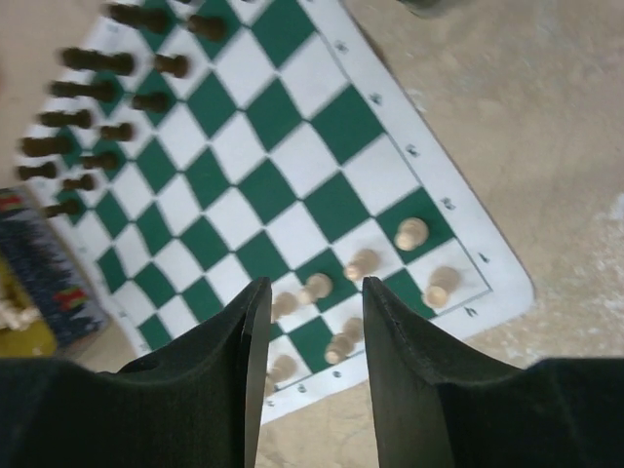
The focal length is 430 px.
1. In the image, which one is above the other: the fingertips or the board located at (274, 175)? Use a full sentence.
In the image, the board located at (274, 175) is above the fingertips.
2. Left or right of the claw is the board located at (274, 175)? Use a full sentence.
The side of the gripper that the board located at (274, 175) is on is the left.
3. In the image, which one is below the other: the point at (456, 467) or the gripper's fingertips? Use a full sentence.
In the image, the point at (456, 467) is below the gripper's fingertips.
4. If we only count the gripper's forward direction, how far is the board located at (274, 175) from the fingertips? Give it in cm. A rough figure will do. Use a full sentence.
In the gripper's forward direction, the gap from the tips to the board located at (274, 175) measures 13 centimeters.
